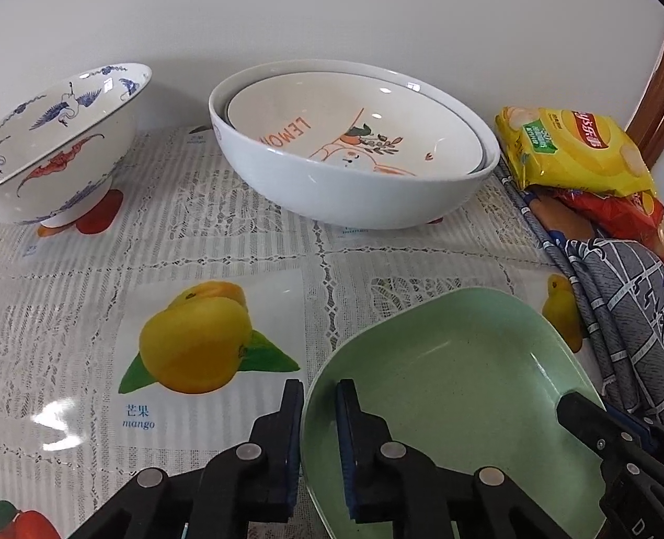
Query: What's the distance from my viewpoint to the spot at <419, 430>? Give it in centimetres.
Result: 13 cm.
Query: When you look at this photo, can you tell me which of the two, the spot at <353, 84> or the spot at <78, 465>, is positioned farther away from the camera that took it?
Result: The spot at <353, 84>.
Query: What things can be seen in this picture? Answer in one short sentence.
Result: There are patterned white bowls, a green dish, yellow and red snack packets, a dark patterned cloth and black gripper jaws, on a table cover printed with fruit.
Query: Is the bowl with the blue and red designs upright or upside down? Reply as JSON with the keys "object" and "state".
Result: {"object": "bowl with blue and red designs", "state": "upright"}
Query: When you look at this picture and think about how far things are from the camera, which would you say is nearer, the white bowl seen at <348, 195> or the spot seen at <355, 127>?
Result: The white bowl.
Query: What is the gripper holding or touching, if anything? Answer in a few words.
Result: The rim of a green dish
